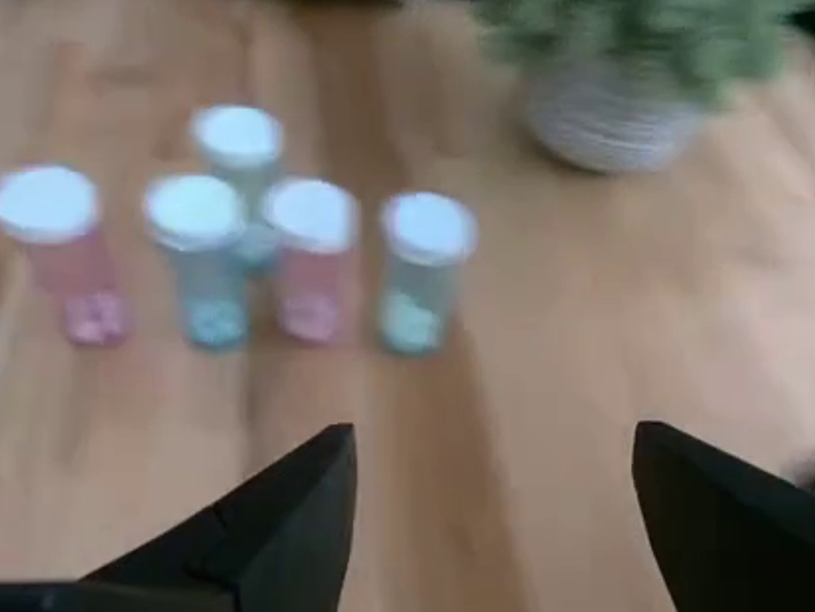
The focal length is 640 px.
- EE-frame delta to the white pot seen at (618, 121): 6.9 cm right, 4.5 cm up and 21.7 cm forward
